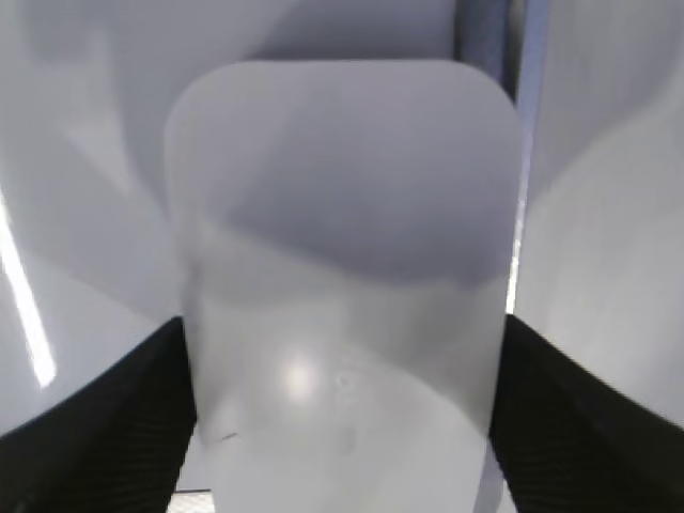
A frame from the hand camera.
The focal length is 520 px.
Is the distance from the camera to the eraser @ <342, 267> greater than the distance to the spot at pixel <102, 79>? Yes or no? No
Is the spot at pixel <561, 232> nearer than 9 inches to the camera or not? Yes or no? Yes
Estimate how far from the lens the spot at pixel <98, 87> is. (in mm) 120 millimeters
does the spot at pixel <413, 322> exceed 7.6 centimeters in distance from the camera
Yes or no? Yes
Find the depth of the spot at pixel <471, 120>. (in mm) 88 millimeters
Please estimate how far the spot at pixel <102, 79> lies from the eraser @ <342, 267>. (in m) 0.073 meters
